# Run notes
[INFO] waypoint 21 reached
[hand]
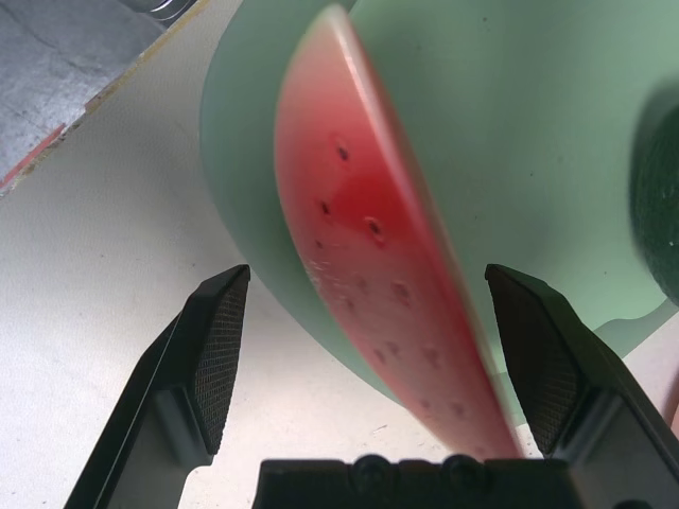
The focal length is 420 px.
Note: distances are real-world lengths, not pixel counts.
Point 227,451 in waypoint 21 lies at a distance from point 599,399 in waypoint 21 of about 154 millimetres.
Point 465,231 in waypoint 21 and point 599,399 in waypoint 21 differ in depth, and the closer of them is point 599,399 in waypoint 21.
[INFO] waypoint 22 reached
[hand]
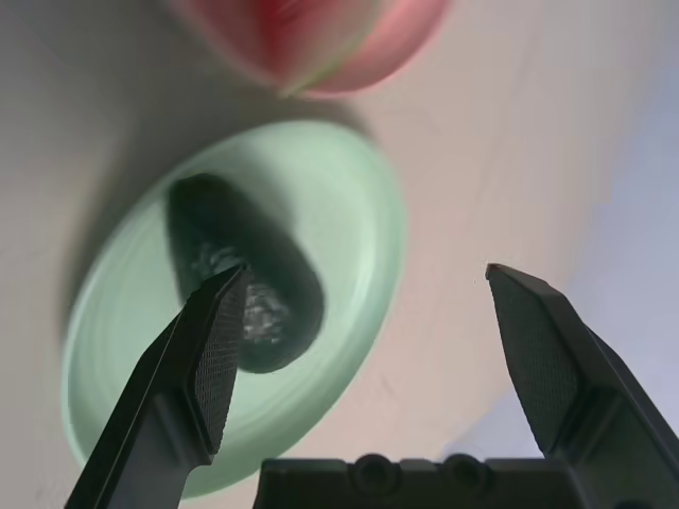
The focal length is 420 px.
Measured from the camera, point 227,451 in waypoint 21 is 179 millimetres away.
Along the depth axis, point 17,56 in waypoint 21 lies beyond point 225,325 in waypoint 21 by 541 millimetres.
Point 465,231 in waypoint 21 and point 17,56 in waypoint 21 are 789 millimetres apart.
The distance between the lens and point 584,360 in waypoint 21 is 78 millimetres.
